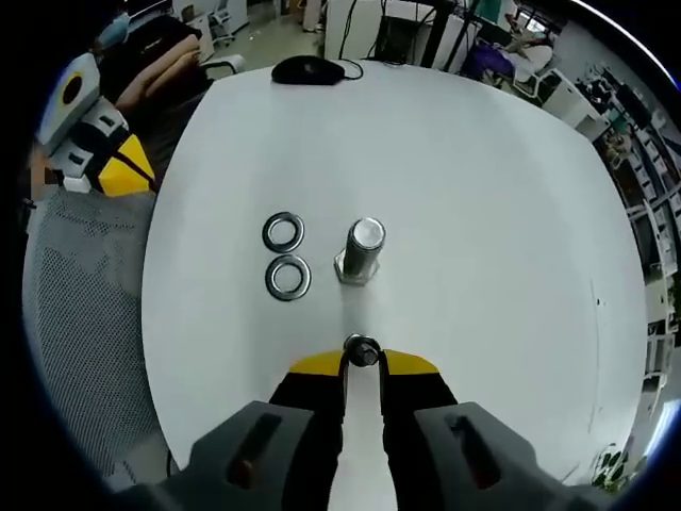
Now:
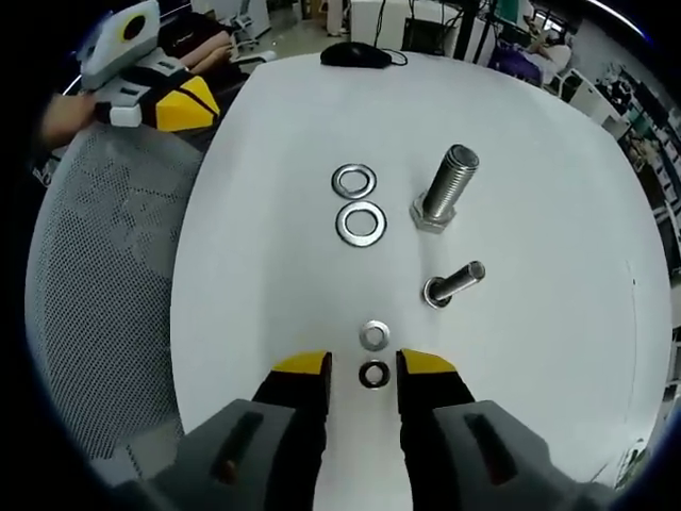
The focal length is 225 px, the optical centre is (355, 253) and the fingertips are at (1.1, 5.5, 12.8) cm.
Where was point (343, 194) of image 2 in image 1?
[273, 247]
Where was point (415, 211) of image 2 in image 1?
[337, 267]
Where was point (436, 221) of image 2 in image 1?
[358, 278]
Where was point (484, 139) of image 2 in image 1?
[436, 158]
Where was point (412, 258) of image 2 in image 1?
[334, 310]
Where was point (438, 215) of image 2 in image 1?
[359, 274]
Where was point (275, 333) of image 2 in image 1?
[223, 370]
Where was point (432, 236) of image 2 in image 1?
[355, 289]
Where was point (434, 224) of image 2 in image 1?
[356, 280]
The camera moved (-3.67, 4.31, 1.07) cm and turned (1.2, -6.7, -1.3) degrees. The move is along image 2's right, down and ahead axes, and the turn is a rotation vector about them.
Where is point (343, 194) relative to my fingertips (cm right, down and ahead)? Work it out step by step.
In image 1: (273, 247)
Lens distortion: small
With the camera's turn undone = (273, 247) rotated by (-1.2, 6.7, 1.3) degrees = (302, 250)
Disparity in y = 250 − 194 = 56 px
Pixels from centre = 250 − 253 = -3 px
Depth = (focal length × move down − pixels from centre × move ahead) ÷ disparity = (225 × 4.31 − (-3) × 1.07) ÷ 56 = (969.75 − (-3.21)) ÷ 56 = 972.96 ÷ 56 = 17.4 cm
Right of the camera ≈ -1.0 cm
Down from the camera ≈ -4.7 cm
Offset = (right, down, depth) − fingertips = (-1.0, -4.7, 17.4) − (1.1, 5.5, 12.8) = (-2.1, -10.2, 4.6) cm
Is that point where the fingertips would close? no
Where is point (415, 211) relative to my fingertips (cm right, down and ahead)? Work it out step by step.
In image 1: (337, 267)
Lens distortion: small
With the camera's turn undone = (337, 267) rotated by (-1.2, 6.7, 1.3) degrees = (363, 272)
Disparity in y = 272 − 211 = 61 px
Pixels from centre = 272 − 253 = 19 px
Depth = (focal length × move down − pixels from centre × move ahead) ÷ disparity = (225 × 4.31 − 19 × 1.07) ÷ 61 = (969.75 − 20.33) ÷ 61 = 949.42 ÷ 61 = 15.6 cm
Right of the camera ≈ 4.3 cm
Down from the camera ≈ -3.0 cm
Offset = (right, down, depth) − fingertips = (4.3, -3.0, 15.6) − (1.1, 5.5, 12.8) = (3.2, -8.5, 2.8) cm
Is that point where the fingertips would close? no
